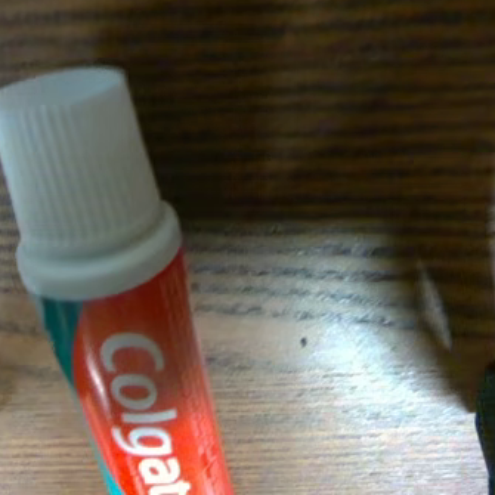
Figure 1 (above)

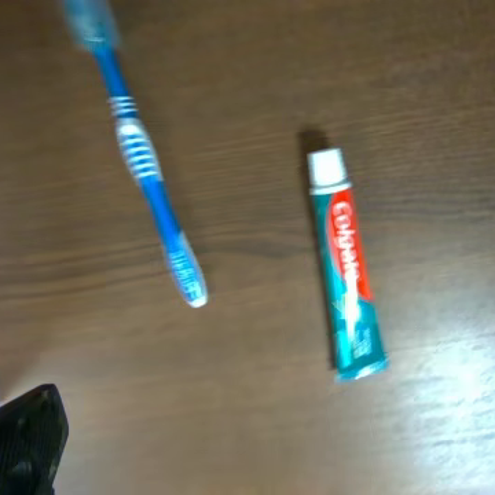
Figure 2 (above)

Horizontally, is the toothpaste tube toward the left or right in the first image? left
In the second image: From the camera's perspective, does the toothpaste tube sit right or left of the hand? right
